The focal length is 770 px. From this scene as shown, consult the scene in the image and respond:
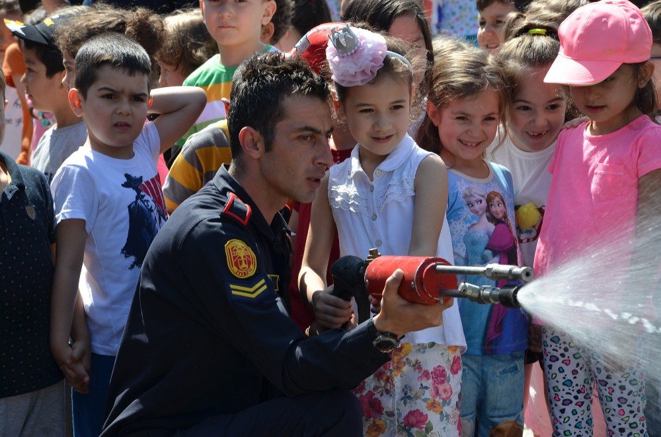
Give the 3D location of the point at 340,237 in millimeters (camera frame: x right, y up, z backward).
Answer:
(43, -88, -3496)

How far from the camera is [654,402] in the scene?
3873 mm

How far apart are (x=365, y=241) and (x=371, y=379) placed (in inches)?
23.6

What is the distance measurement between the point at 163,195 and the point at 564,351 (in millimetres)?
2202

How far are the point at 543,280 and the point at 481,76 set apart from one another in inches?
47.7

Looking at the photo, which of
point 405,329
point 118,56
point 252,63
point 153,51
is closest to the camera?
point 405,329

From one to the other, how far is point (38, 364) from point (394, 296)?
182cm

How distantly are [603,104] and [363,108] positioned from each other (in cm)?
109

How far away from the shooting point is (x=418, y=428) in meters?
3.23

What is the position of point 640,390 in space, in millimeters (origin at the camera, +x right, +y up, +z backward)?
(1389, -771, -3461)

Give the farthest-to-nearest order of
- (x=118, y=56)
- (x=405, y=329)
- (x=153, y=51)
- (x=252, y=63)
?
1. (x=153, y=51)
2. (x=118, y=56)
3. (x=252, y=63)
4. (x=405, y=329)

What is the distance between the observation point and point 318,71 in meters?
3.81

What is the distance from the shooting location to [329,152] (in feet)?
10.5

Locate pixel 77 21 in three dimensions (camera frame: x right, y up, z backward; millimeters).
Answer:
(-1477, 1149, -4504)

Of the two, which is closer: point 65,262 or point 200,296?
point 200,296

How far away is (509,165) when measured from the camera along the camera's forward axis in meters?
4.17

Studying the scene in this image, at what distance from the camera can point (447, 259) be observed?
3.41m

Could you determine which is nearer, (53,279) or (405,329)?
(405,329)

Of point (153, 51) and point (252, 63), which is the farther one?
point (153, 51)

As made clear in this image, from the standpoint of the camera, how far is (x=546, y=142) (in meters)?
4.05

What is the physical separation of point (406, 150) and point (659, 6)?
6.33ft

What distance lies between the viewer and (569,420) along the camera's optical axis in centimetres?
354

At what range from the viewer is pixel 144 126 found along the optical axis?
419cm
